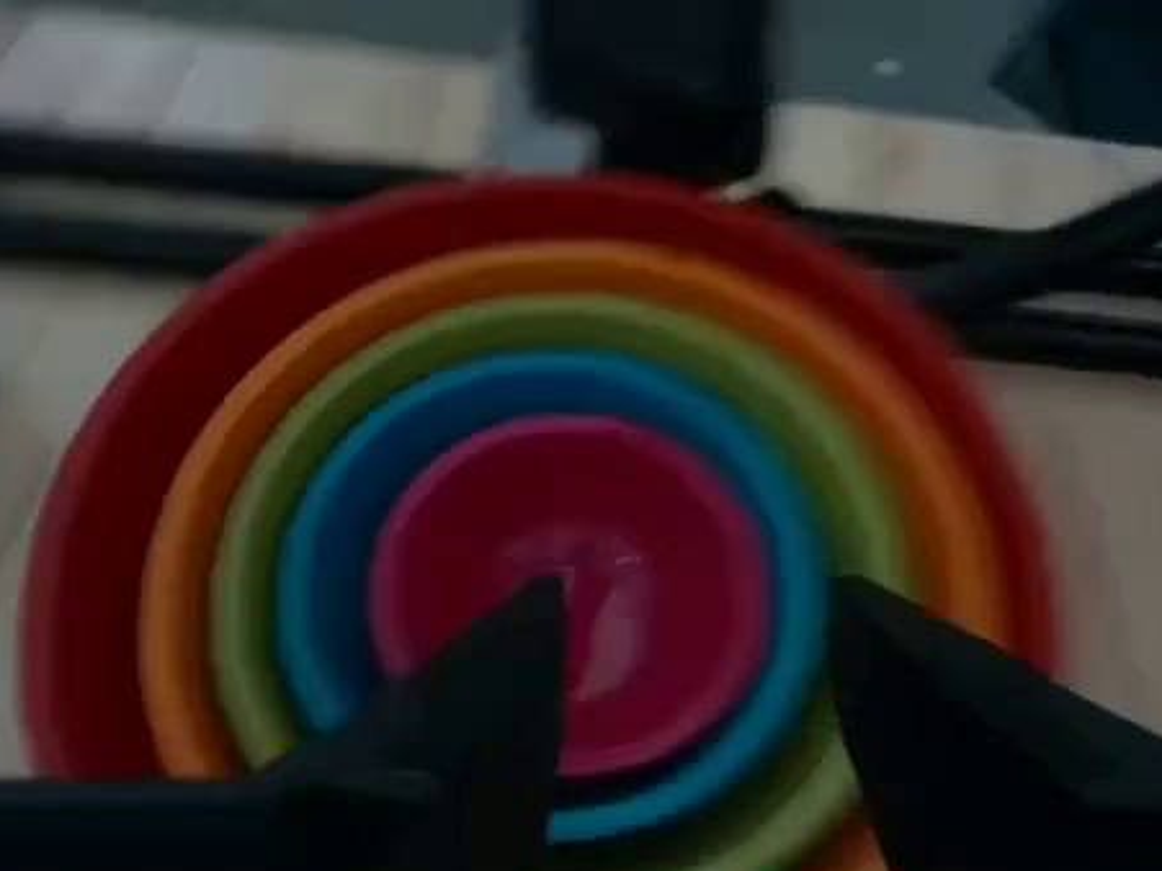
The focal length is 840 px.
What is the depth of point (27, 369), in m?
0.328
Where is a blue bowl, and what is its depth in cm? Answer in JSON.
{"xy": [490, 390], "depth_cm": 24.7}
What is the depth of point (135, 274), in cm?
35.8
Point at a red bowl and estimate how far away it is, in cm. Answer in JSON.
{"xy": [575, 498], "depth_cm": 25.3}
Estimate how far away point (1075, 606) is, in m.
0.322
